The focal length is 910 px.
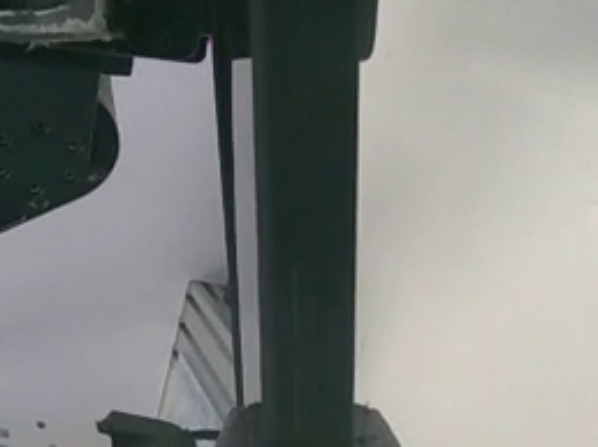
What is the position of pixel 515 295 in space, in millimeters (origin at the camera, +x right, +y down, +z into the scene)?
(105, 35, 434)

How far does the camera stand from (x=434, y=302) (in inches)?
19.58

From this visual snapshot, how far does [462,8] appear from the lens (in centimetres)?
52.0

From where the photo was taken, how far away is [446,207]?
1.645ft

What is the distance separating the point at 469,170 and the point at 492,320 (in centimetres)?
8.6

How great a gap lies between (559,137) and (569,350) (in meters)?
0.101

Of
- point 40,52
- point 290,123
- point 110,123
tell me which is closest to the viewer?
point 290,123

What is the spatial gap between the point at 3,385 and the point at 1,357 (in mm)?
29

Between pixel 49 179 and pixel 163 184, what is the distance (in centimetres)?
50.7

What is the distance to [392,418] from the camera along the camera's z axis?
513 millimetres

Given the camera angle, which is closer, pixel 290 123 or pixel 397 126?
pixel 290 123

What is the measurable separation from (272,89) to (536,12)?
1.287 feet

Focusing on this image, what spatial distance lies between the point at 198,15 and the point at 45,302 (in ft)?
2.168

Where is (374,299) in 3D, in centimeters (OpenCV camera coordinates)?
(4.7, 4.8, 55.6)

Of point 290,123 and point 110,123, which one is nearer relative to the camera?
point 290,123

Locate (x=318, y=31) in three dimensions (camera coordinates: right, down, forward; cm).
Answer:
(0.2, -1.9, 9.4)

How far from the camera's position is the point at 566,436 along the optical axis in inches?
15.18

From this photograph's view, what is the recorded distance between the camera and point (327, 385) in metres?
0.102

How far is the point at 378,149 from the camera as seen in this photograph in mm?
581

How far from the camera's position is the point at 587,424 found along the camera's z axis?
0.375 meters

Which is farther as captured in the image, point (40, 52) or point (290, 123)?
point (40, 52)

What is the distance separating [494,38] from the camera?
487 millimetres

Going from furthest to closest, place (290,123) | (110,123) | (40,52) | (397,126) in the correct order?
(397,126)
(110,123)
(40,52)
(290,123)
